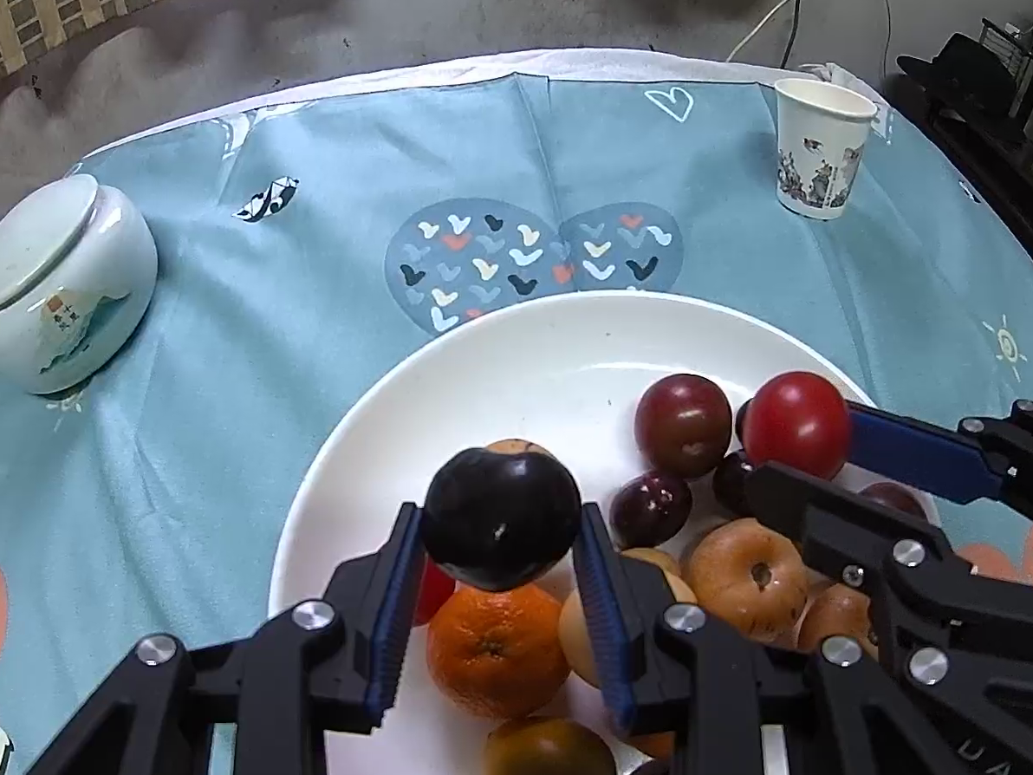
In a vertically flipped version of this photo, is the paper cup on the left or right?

right

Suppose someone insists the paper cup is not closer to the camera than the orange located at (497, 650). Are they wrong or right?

right

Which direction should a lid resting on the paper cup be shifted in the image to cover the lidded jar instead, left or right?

left

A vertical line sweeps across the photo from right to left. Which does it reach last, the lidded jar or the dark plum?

the lidded jar

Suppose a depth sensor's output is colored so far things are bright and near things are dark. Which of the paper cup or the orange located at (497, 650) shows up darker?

the orange

